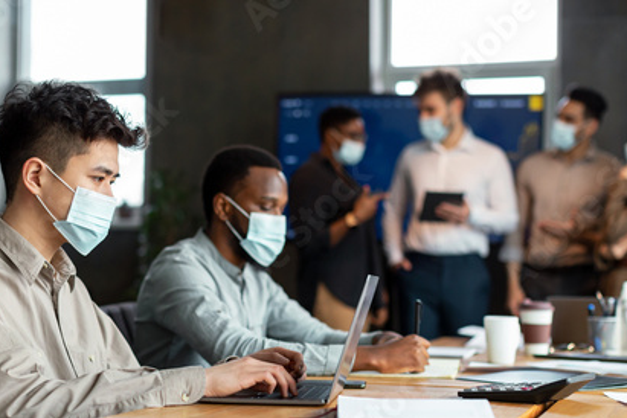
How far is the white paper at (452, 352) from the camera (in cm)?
250.2
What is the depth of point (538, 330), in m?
2.578
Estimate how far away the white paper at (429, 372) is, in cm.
201.6
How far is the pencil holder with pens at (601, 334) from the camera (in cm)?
255.1
